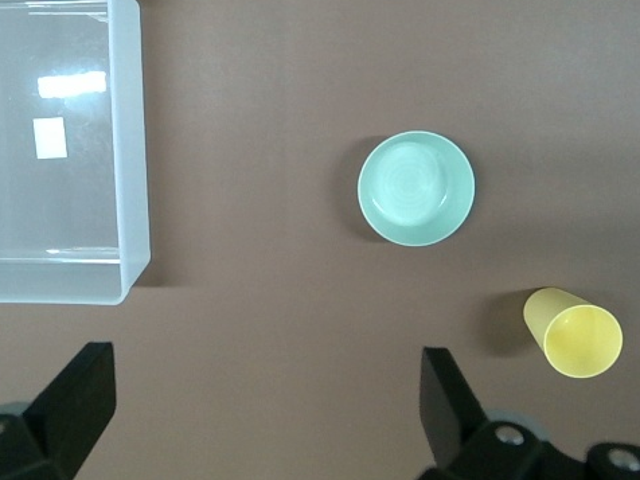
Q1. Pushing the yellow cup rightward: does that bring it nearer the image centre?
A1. no

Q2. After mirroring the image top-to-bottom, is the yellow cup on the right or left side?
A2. right

